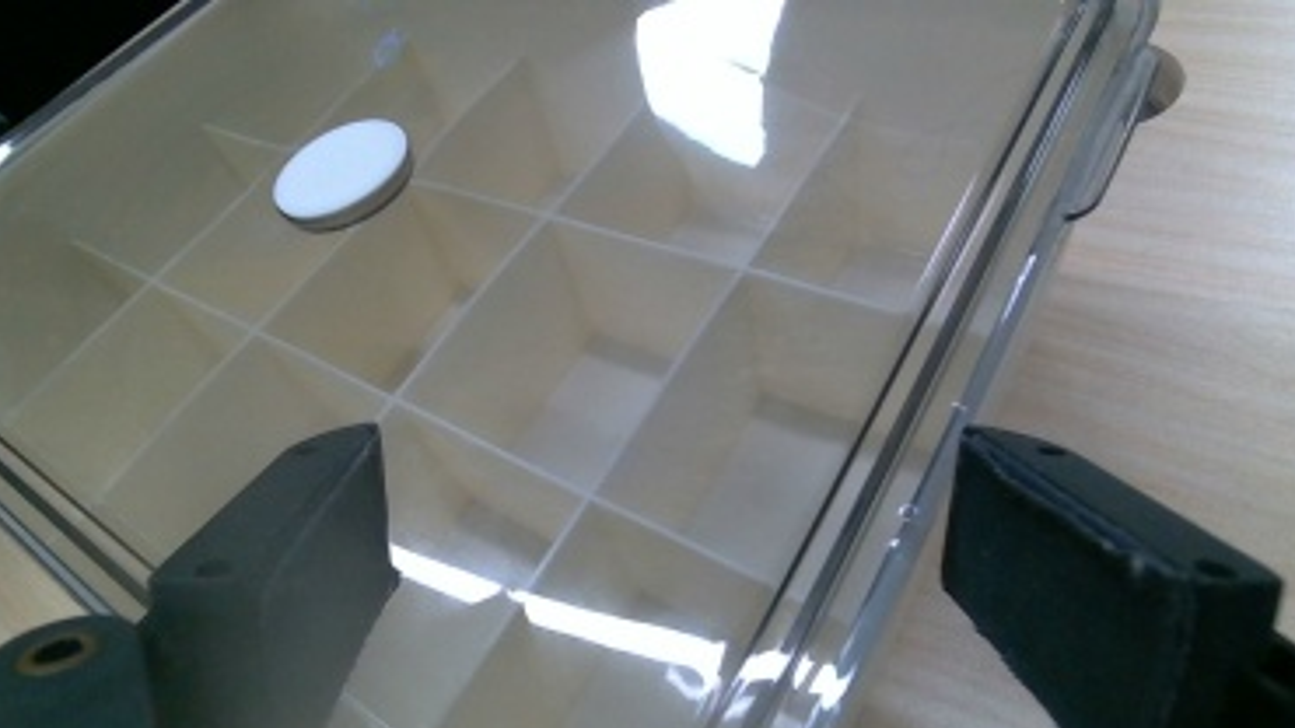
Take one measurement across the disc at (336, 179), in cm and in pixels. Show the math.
True span ≈ 3.4 cm
Opposite edges: (277, 209), (408, 143)
Span in pixels = √((408 − 277)² + (209 − 143)²) = 147 px
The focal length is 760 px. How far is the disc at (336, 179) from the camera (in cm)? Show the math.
Depth = focal length × true span / span in pixels = 760 × 3.4 / 147 = 17.6 cm
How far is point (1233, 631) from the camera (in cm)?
6.2
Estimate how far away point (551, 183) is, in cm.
26.4
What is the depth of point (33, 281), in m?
0.24
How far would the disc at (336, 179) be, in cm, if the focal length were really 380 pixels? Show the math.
Depth = focal length × true span / span in pixels = 380 × 3.4 / 147 = 8.8 cm
